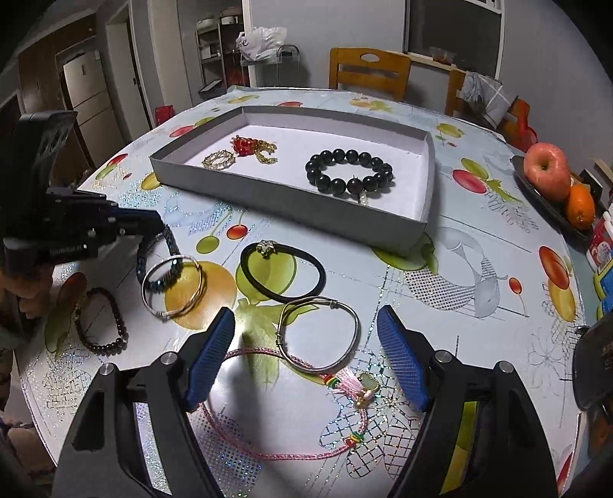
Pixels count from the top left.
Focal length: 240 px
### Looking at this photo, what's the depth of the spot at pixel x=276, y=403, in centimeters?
10.4 centimeters or so.

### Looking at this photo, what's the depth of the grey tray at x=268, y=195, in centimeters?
17.7 centimeters or so.

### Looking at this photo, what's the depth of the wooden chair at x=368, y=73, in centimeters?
93.3 centimeters or so.

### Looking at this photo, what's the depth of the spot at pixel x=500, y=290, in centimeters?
13.8 centimeters or so.

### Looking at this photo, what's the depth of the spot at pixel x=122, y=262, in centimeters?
16.8 centimeters or so.

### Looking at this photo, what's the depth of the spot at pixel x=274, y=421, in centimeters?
9.7 centimeters or so.

